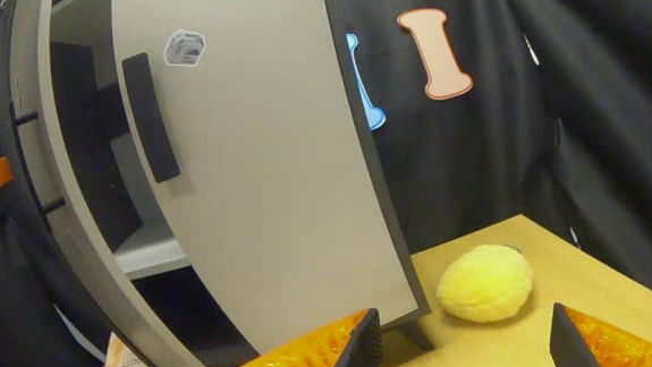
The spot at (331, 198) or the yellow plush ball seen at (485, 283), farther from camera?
The yellow plush ball seen at (485, 283), it's more distant.
